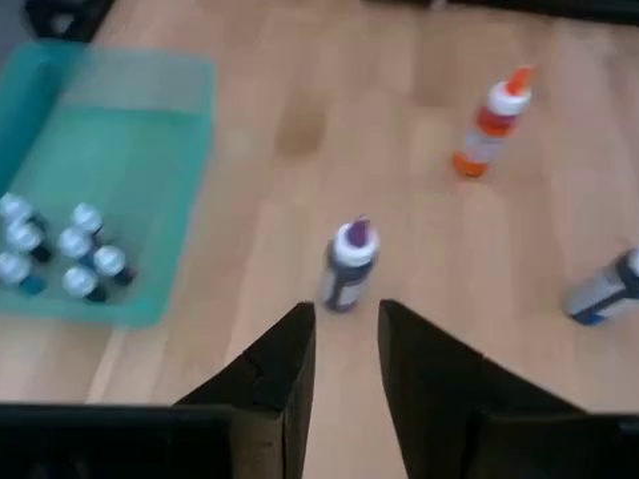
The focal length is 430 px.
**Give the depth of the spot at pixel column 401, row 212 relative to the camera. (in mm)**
About 417 mm.

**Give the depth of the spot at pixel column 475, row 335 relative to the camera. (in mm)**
About 360 mm.

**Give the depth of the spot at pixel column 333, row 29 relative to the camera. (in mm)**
About 546 mm.

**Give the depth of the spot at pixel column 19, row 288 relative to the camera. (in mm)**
About 328 mm.

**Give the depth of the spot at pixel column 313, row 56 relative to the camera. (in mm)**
About 518 mm.

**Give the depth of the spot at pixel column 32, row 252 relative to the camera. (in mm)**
About 336 mm.

